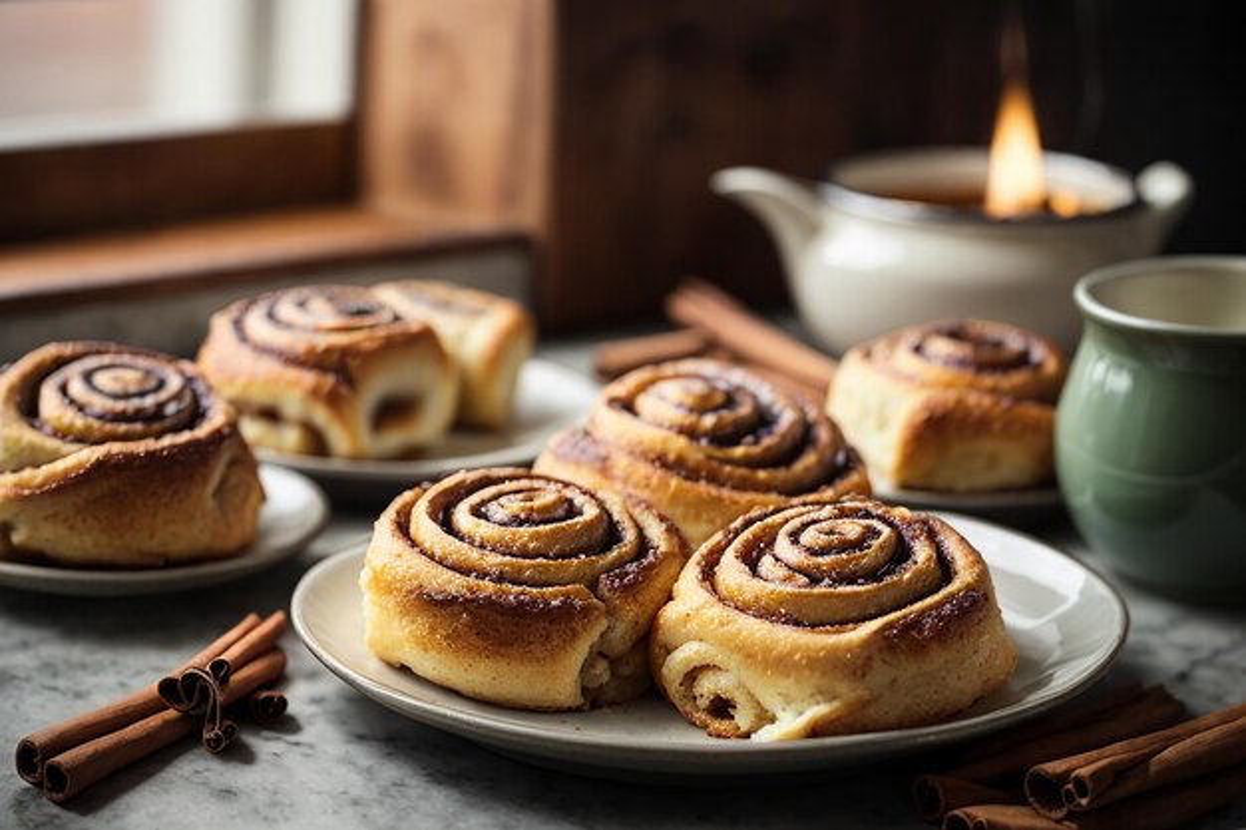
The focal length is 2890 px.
Along the viewing direction, how far away is the white teapot? Answer in a sentence.
Answer: The camera is 1.074 metres from the white teapot.
What's the z-distance of the bundle of cinnamon sticks located at (164, 711) from the camera? Tell me briefly.
Answer: Roughly 0.799 metres from the viewpoint.
Of the two, the white ceramic plate located at (669, 749) and pixel (58, 291), which is closest to the camera? Answer in a sentence.
Answer: The white ceramic plate located at (669, 749) is closer to the camera.
The bundle of cinnamon sticks located at (164, 711) is how far from the cinnamon roll located at (830, 625)? Answer in a sentence.
Answer: It's about 0.187 metres.
